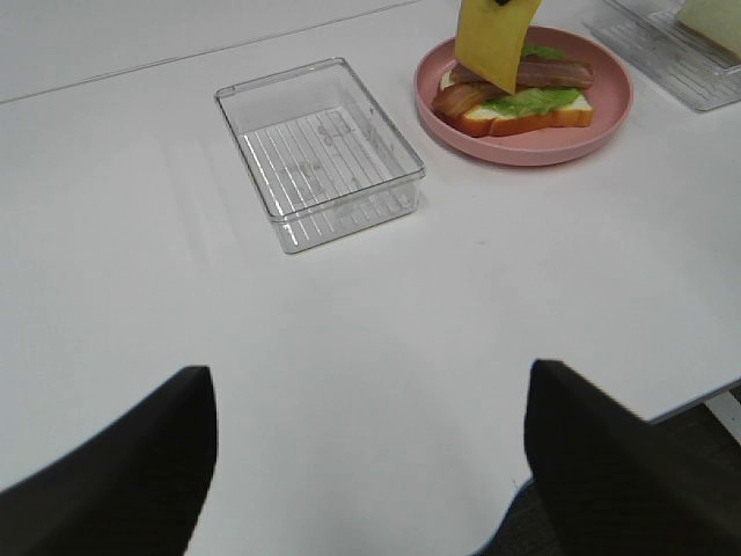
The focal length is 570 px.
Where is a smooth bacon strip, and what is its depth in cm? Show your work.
Location: (456, 99)
Edge pixels: (435, 110), (490, 83)
Span in the image = √((490 - 435)² + (110 - 83)²) = 61 px
True span ≈ 5.8 cm
Depth = focal length × true span / span in the image = 570 × 5.8 / 61 = 54.2 cm
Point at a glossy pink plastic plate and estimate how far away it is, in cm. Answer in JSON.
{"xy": [554, 145], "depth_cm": 54.0}
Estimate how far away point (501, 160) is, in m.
0.52
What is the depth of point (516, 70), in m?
0.52
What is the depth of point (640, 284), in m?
0.44
